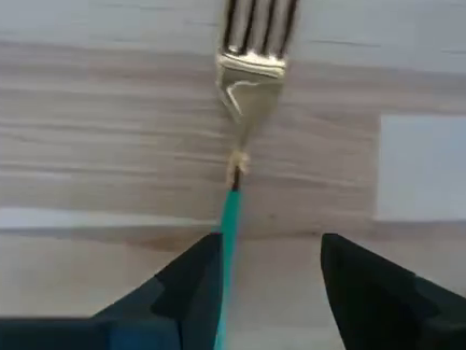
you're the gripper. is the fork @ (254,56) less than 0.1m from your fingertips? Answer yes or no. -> Yes.
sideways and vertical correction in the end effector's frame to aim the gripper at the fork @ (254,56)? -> 0.007m to the left and 0.058m up.
